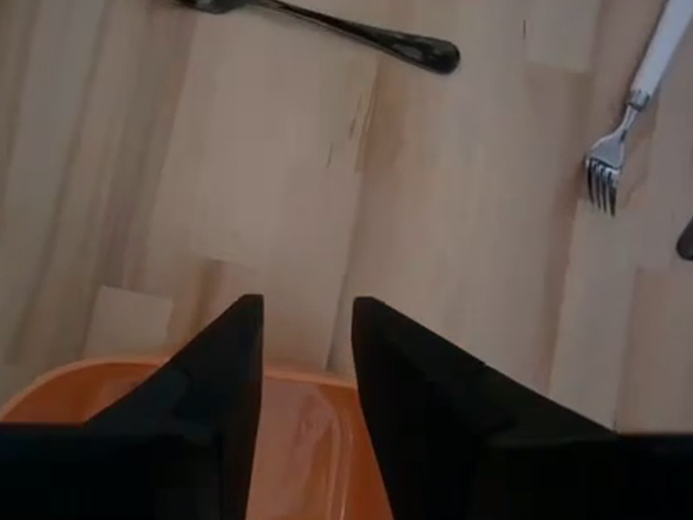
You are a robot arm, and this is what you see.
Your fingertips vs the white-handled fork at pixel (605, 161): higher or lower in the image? Lower.
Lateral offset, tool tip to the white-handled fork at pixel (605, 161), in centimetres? 20.1 centimetres right.
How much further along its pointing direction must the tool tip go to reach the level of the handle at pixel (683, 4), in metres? 0.283 metres.
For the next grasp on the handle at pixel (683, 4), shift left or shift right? Right.
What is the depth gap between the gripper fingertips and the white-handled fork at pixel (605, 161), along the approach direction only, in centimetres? 23.8 centimetres.
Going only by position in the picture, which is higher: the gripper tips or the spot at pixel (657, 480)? The gripper tips.
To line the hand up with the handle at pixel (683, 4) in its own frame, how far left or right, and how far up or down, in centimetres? 25.9 centimetres right, 7.7 centimetres up.
